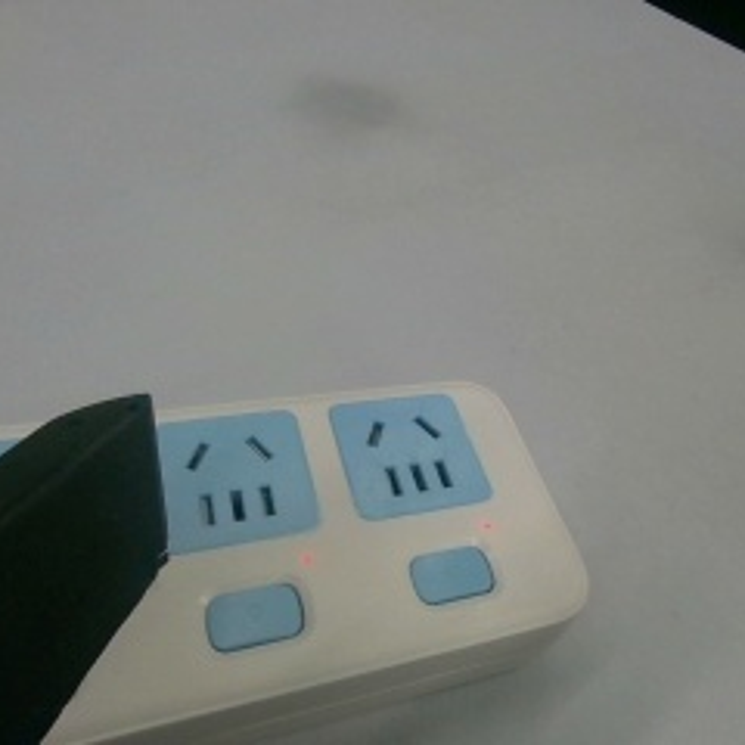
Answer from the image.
**Report the longest visible dimension of one of the switches. Measure in centimeters. Digits only.**
1.9

**need width of one of the switches
Measure in centimeters. Digits only.**
1.0

**Find the depth of the switches. Measure in centimeters. Digits only.**
13.3

